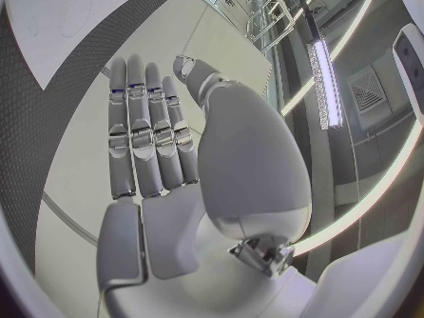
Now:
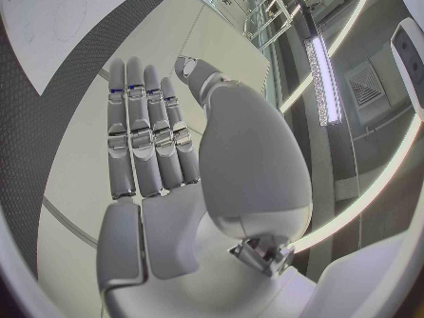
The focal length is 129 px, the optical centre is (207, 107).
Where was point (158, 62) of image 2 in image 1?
[159, 60]
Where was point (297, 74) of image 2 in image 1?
[298, 77]
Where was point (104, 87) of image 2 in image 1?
[106, 84]
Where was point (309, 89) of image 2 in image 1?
[311, 92]
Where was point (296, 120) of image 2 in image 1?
[297, 123]
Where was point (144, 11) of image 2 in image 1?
[147, 11]
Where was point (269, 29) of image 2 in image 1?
[272, 32]
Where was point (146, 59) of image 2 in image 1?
[149, 58]
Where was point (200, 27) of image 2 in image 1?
[202, 27]
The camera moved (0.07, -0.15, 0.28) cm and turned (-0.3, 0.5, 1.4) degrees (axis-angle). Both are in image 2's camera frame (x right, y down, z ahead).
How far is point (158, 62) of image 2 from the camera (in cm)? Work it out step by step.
Same point in image 1: (159, 60)
Lens distortion: too large to triangulate
Depth by eye ≈ 121.3 cm
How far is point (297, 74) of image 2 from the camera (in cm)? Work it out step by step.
Same point in image 1: (298, 77)
Lens distortion: too large to triangulate
Depth by eye ≈ 230.4 cm
